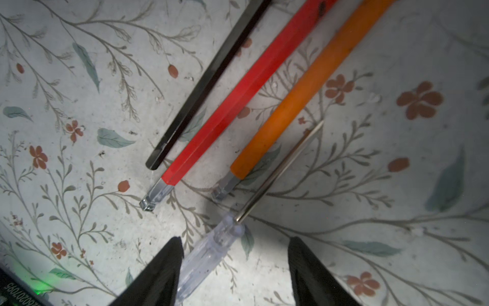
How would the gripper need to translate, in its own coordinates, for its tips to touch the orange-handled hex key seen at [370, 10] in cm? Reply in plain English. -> 5.9 centimetres to the right, 10.4 centimetres up and 2.8 centimetres forward, relative to the hand.
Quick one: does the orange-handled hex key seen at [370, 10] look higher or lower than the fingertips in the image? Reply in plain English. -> In the image, the orange-handled hex key seen at [370, 10] appears higher than the fingertips.
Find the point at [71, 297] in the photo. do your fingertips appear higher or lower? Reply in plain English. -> The fingertips are higher in the photo.
